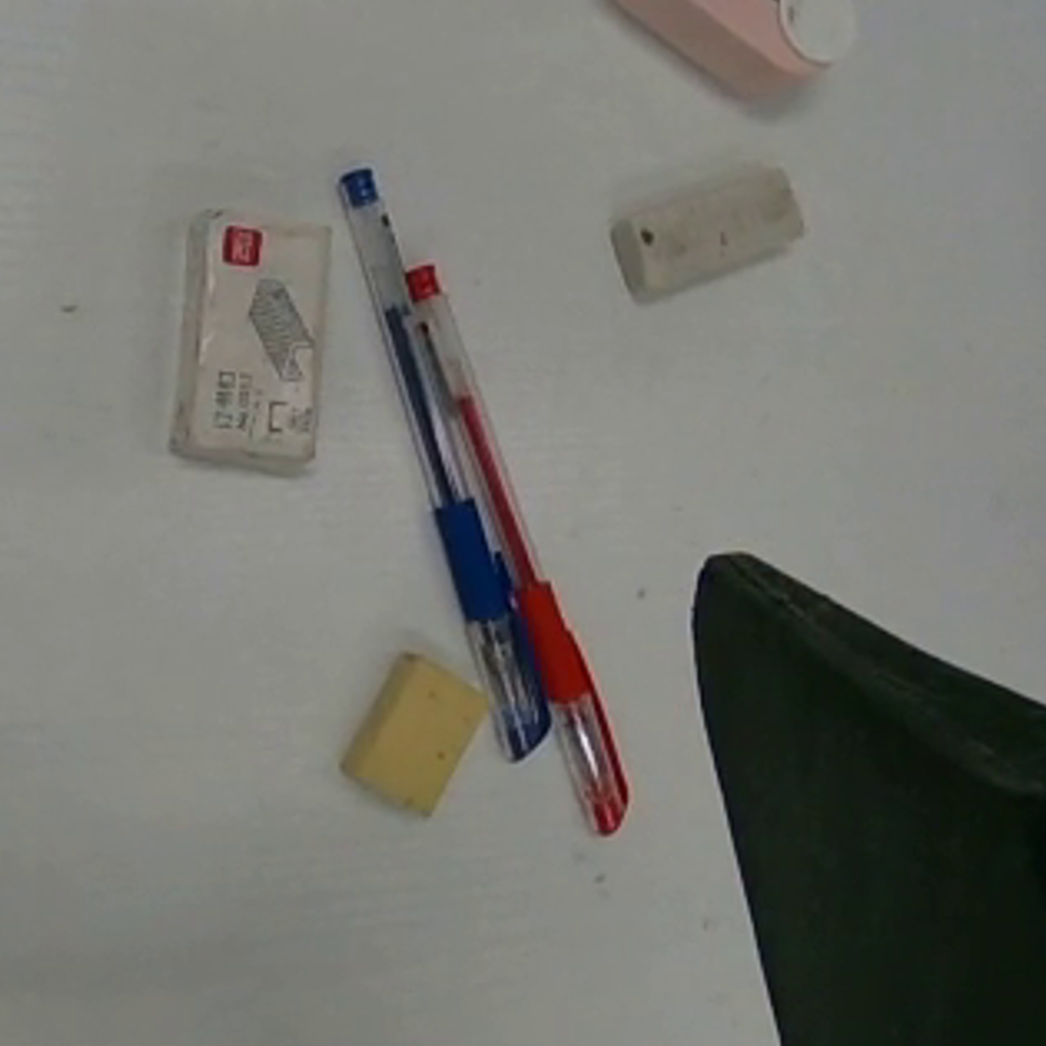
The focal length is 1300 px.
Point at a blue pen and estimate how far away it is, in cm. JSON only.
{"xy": [476, 562], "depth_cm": 31.6}
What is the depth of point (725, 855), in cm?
34.3
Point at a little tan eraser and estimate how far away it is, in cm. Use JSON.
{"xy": [403, 755], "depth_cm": 30.1}
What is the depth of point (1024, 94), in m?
0.403
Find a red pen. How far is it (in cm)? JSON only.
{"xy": [572, 695], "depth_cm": 32.3}
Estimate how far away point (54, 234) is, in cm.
29.1
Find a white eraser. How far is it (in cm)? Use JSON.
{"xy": [257, 273], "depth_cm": 29.2}
